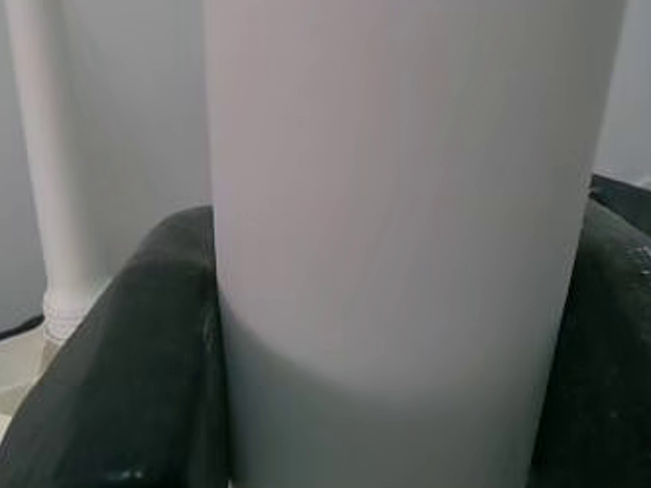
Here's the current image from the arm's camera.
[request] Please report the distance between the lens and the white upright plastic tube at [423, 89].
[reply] Roughly 0.057 metres.
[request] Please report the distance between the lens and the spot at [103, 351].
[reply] Roughly 0.063 metres.
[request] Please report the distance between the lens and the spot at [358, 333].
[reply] Roughly 0.065 metres.
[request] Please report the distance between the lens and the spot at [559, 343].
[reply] Roughly 0.076 metres.
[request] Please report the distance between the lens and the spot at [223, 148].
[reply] Roughly 0.066 metres.
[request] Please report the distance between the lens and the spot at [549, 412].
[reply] Roughly 0.079 metres.
